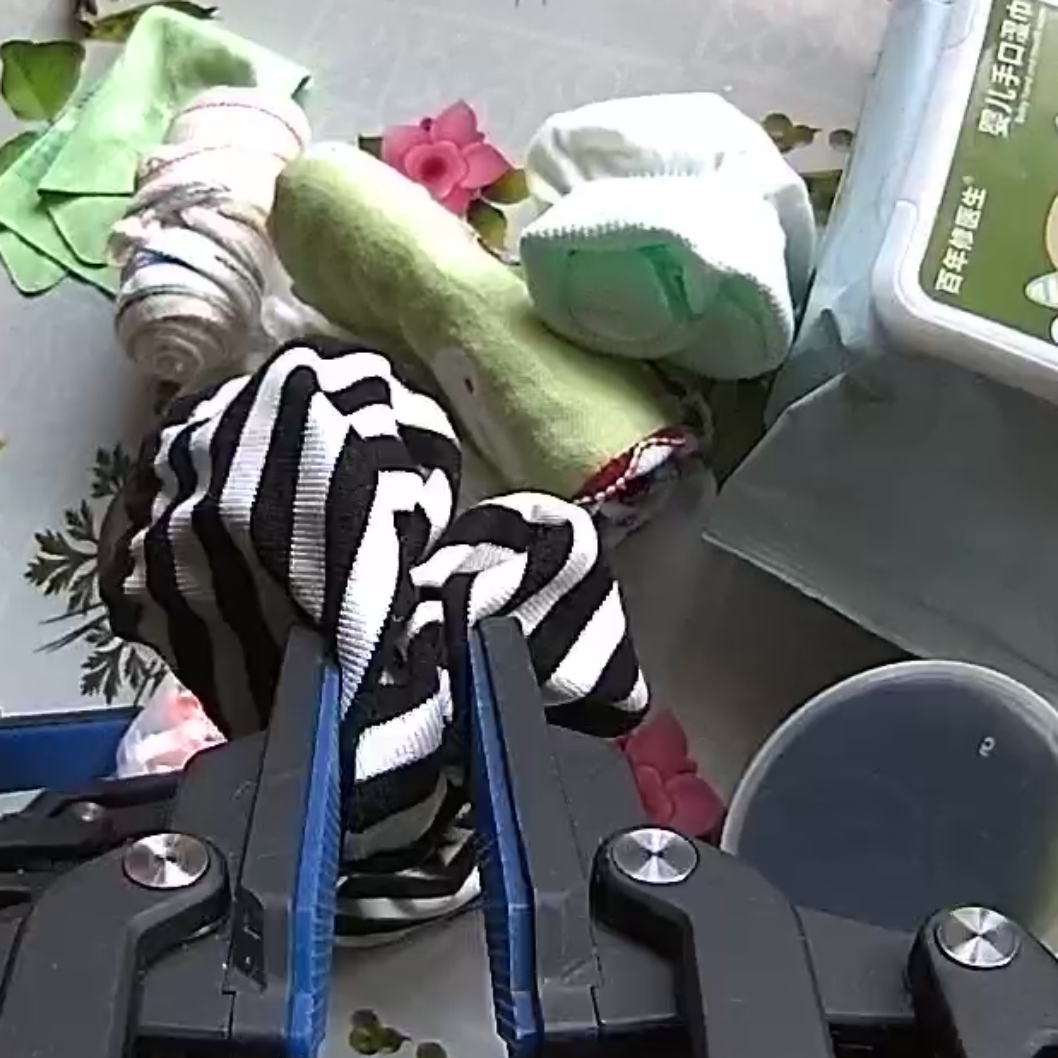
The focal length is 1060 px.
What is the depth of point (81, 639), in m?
0.288
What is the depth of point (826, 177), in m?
0.259
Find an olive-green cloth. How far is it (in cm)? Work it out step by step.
Location: (65, 187)
Edges: (11, 278), (237, 34)
Size in pixels = √((237 − 11)² + (278 − 34)²) = 333 px
Real size ≈ 11.2 cm
Depth = focal length × real size / size in pixels = 1060 × 11.2 / 333 = 35.7 cm
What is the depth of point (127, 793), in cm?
20.8
